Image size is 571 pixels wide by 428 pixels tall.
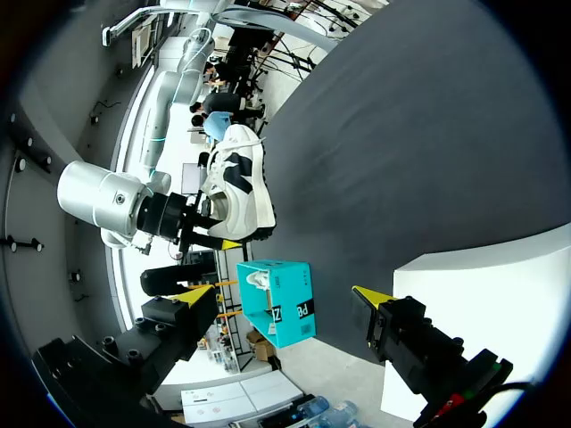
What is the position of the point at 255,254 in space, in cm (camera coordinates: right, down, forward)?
(-16.5, 21.2, 108.6)

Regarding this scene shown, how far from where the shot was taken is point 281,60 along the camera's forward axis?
108.1 cm

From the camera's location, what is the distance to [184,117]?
3.270m

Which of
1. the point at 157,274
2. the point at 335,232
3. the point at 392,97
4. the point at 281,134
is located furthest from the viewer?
the point at 157,274

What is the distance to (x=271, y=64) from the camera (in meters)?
2.491

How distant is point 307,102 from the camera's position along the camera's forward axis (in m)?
0.588

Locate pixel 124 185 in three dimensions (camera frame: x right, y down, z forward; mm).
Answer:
(-254, -52, 217)

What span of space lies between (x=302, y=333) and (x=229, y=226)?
48.9 centimetres

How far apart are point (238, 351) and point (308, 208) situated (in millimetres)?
3842

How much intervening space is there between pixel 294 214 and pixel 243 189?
0.382 metres

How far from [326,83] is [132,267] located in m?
3.706

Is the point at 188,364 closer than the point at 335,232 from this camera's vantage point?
No

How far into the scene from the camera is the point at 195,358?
2.699 m

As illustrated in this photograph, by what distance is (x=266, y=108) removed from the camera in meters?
2.726

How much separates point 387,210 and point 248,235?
0.983 ft

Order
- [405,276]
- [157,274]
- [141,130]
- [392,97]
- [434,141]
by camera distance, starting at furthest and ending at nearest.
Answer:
[141,130]
[157,274]
[392,97]
[434,141]
[405,276]

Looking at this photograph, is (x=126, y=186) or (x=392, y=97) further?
(x=392, y=97)

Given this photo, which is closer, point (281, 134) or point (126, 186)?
point (126, 186)

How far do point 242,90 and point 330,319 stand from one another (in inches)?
149.89

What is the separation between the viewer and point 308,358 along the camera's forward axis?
1918 mm

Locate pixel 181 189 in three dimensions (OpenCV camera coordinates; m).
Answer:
(-1.834, -0.521, 3.006)

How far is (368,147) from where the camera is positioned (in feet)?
1.317

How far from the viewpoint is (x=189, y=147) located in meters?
3.280
